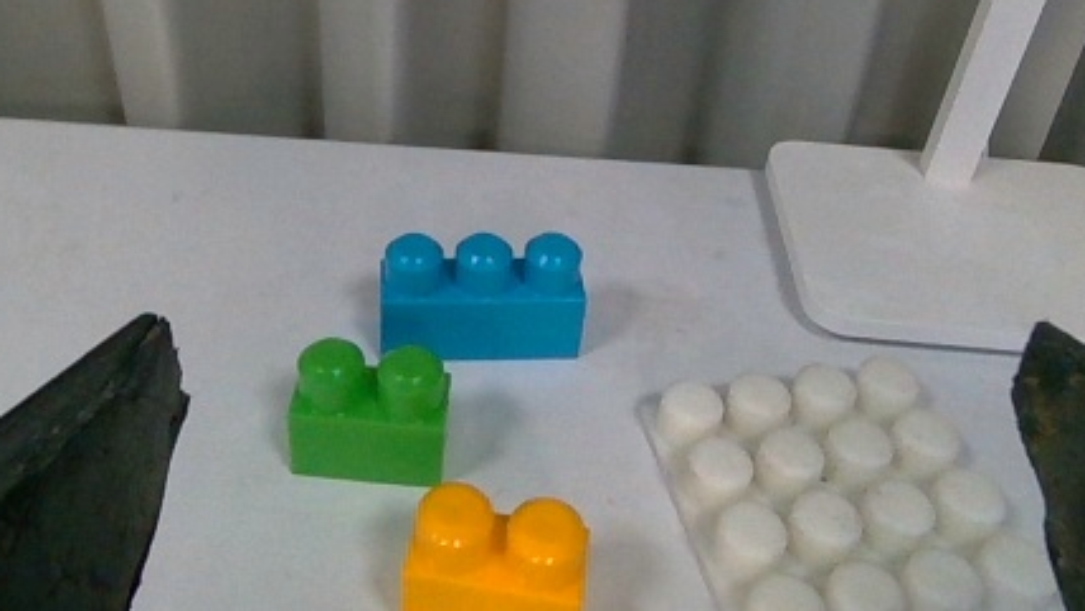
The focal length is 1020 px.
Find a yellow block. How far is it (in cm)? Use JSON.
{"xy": [495, 569], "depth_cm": 35.4}
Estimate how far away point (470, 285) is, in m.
0.47
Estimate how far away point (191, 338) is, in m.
0.50
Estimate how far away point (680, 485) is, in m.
0.43
